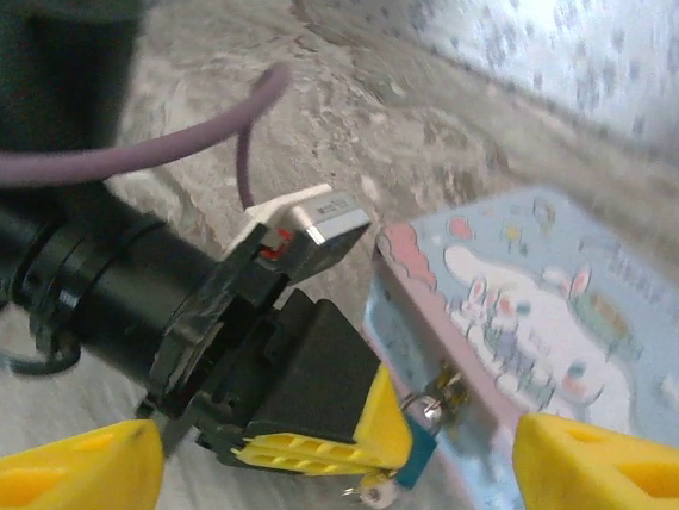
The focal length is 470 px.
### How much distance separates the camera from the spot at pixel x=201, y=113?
Approximately 44.5 centimeters.

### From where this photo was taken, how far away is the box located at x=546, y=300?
Estimated at 22.4 centimeters.

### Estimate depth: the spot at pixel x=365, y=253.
The spot at pixel x=365, y=253 sits about 33.8 centimeters away.

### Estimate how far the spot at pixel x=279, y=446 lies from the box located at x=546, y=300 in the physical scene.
My estimate is 14.3 centimeters.

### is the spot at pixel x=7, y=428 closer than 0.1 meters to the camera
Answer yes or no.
No

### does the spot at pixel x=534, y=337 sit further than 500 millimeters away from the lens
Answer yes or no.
No

